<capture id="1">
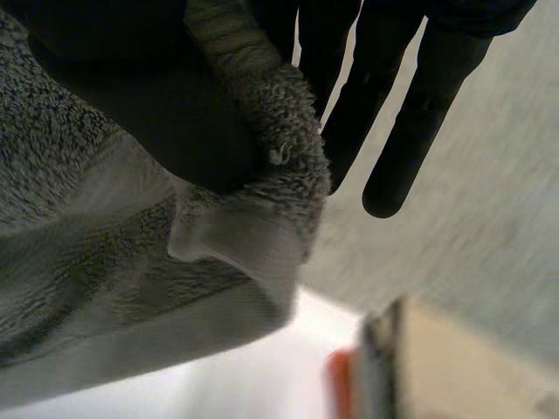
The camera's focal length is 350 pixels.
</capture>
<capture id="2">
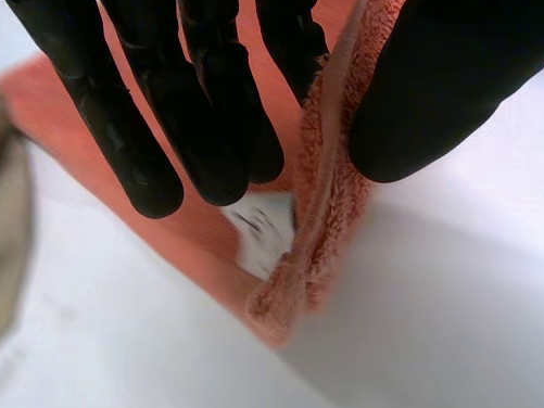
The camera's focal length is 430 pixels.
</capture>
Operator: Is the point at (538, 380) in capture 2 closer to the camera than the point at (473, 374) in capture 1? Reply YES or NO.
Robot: YES
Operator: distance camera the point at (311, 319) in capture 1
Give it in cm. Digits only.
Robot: 55.9
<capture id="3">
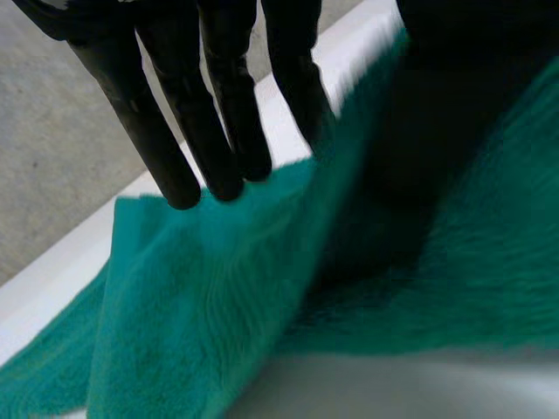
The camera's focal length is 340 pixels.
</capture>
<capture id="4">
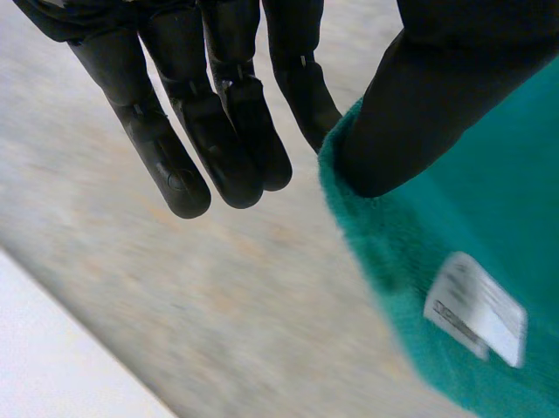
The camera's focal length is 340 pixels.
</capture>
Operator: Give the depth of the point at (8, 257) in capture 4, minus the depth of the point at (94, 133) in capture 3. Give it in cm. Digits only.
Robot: 8.3
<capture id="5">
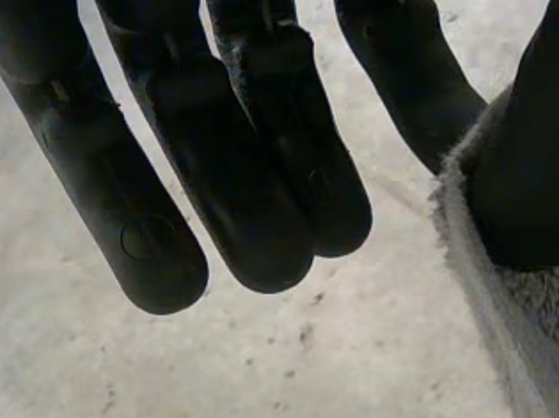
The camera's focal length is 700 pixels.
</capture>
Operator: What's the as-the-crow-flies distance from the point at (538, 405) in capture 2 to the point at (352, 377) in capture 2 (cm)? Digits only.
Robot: 6.9
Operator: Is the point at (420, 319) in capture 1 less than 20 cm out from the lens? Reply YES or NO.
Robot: NO
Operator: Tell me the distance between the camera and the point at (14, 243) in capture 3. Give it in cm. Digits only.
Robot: 47.6
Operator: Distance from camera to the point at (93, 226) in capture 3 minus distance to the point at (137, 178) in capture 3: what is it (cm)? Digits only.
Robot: -7.6
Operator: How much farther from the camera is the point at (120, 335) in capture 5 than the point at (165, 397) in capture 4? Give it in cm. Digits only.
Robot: 16.7
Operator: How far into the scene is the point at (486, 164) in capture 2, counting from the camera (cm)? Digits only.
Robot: 20.1
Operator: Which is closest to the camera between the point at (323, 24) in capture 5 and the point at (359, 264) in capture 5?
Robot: point at (359, 264) in capture 5
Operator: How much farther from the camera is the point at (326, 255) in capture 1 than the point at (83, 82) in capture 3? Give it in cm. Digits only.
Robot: 18.0
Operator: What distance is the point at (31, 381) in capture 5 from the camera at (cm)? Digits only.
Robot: 69.9
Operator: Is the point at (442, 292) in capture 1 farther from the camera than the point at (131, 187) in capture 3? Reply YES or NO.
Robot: YES
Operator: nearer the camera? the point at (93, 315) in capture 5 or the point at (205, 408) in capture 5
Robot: point at (205, 408) in capture 5
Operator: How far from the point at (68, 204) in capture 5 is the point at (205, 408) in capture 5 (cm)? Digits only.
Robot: 34.3
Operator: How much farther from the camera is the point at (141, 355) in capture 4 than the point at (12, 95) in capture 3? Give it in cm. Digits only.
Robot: 9.5
